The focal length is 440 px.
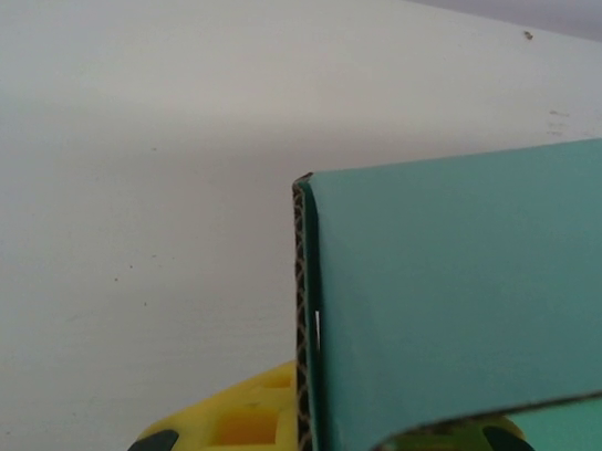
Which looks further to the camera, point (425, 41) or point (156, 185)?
point (425, 41)

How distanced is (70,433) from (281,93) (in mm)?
223

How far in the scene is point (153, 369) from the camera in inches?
6.99

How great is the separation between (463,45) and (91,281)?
366mm

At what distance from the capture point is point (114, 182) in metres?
0.221

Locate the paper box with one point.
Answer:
[496,287]

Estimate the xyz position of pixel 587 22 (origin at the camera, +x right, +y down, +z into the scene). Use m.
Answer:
(0.305, -0.217, 0.446)

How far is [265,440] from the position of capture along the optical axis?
7.3 centimetres

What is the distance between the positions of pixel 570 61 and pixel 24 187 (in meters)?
0.488

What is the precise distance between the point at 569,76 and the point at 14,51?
45.9cm

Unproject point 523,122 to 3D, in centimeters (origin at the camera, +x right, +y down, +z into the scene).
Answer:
(18.3, -8.5, 34.8)

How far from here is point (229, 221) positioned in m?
0.225

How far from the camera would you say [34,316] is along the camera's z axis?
17.8cm

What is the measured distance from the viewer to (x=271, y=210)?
0.775 ft

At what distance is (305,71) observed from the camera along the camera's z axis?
312mm

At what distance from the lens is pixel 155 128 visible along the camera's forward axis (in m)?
0.247

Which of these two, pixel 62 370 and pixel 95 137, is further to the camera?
pixel 95 137

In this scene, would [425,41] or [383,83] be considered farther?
[425,41]
